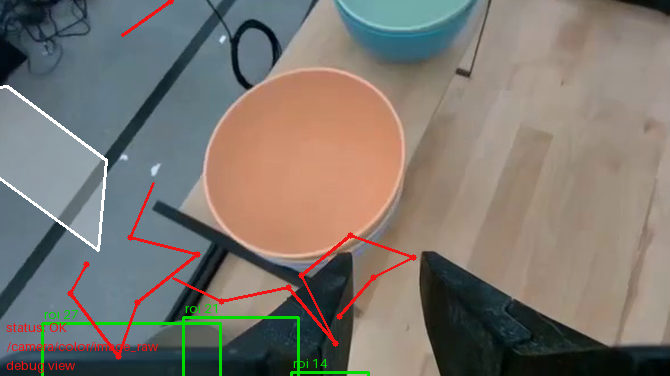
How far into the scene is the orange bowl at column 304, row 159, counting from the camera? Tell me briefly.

Close to 31.8 cm.

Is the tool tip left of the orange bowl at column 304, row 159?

no

